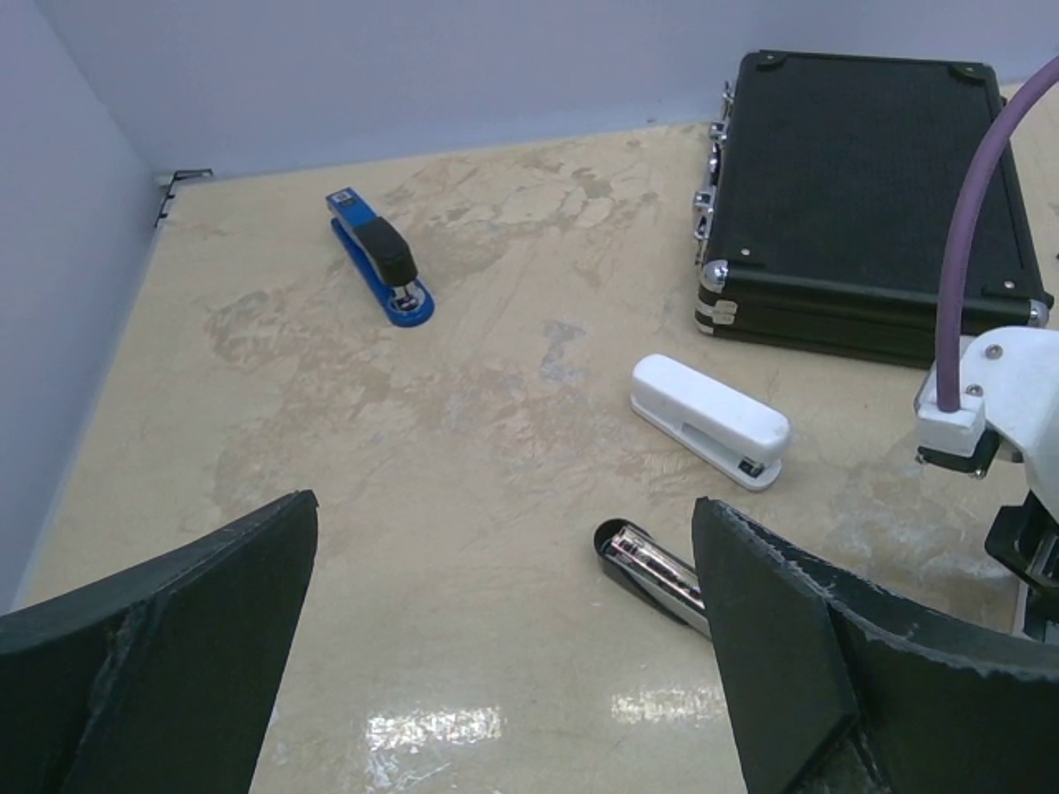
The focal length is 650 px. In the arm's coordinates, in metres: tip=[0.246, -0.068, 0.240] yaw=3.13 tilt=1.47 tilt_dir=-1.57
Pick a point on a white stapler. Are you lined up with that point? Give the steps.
White stapler: at (733, 430)
Spot straight below the gripper: (566, 708)
Error right in the image ≈ 0.102 m
Error up in the image ≈ 0.134 m
Image right, in the arm's axes = (cos(yaw), sin(yaw)) = (cos(3.13), sin(3.13)) = (-1.000, 0.012)
Image up, in the arm's axes = (-sin(yaw), cos(yaw)) = (-0.012, -1.000)
Move = error right × image right + error up × image up = 0.102 × (-1.000, 0.012) + 0.134 × (-0.012, -1.000) = (-0.104, -0.133) m
Target = tip + move = (0.246, -0.068) + (-0.104, -0.133) = (0.142, -0.201) m
Distance to move = √((-0.104)² + (-0.133)²) = 0.169 m
Lined up (within 0.02 m)? 0.169 ≥ 0.02, so no
